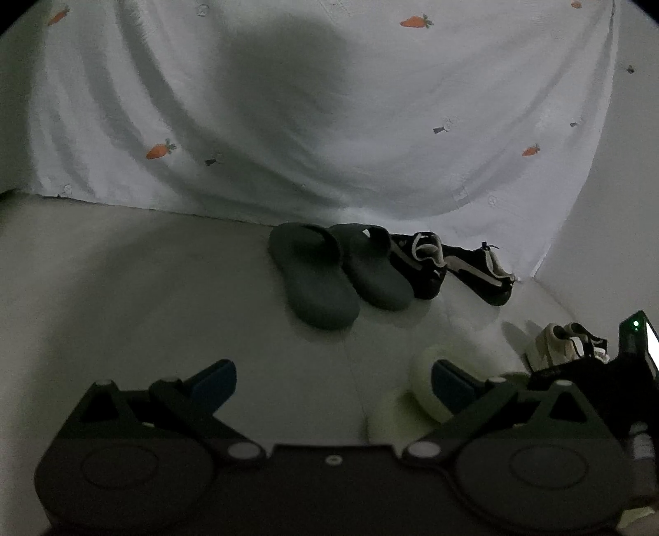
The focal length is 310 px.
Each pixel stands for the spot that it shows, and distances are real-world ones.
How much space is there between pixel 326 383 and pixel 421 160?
20.93 inches

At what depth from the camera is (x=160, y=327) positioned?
32.1 centimetres

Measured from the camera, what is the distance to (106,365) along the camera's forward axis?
0.824 feet

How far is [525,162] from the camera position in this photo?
664 millimetres

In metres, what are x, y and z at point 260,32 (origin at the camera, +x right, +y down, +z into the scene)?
(-0.140, -0.464, 0.406)

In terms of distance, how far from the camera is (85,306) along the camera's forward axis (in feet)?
0.980

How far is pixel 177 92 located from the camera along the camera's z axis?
43.8cm

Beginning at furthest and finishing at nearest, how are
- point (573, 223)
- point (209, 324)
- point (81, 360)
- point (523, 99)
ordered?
point (573, 223)
point (523, 99)
point (209, 324)
point (81, 360)

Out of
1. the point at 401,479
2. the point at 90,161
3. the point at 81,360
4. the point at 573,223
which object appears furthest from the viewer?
the point at 573,223

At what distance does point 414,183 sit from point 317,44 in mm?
378

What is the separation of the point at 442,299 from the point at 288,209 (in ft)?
1.221

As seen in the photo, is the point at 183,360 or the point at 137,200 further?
the point at 137,200

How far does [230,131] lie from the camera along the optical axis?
0.515 m

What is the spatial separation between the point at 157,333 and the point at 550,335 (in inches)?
22.85

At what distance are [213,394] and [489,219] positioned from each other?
0.828 metres

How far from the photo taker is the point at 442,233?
2.530 feet

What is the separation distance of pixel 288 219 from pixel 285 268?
0.226m

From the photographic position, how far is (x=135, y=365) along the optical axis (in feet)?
0.874

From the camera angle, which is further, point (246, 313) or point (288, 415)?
point (246, 313)

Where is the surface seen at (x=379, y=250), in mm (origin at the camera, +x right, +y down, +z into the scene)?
(79, -67, 566)

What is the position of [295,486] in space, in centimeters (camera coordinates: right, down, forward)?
(-0.8, 3.8, 4.9)

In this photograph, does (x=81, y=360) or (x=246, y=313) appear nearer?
(x=81, y=360)

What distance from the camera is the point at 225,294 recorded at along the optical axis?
1.341 ft
